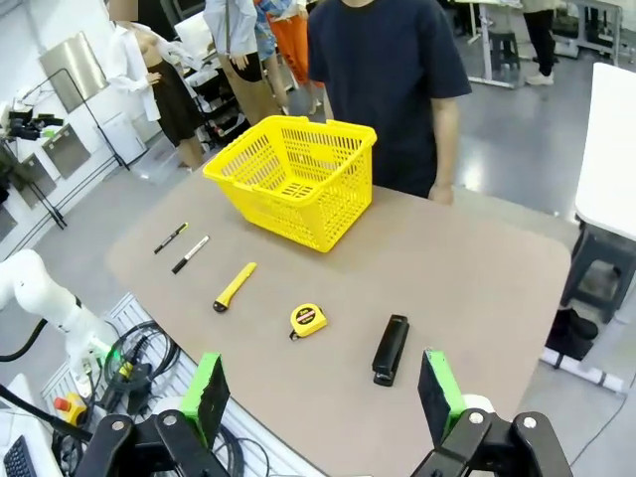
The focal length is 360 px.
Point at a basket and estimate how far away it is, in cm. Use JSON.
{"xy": [294, 174], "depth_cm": 99.2}
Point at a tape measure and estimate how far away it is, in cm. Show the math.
Location: (308, 318)
Edge pixels: (292, 326), (321, 312)
Apparent span = sqrt((321 - 292)^2 + (326 - 312)^2) = 32 px
Actual span ≈ 6.1 cm
Distance from the camera = focal length * actual span / apparent span = 360 * 6.1 / 32 = 68.6 cm
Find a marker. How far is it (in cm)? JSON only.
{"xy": [191, 253], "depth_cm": 91.7}
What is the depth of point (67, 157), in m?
3.27
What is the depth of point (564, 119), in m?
2.33
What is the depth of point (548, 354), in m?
1.25
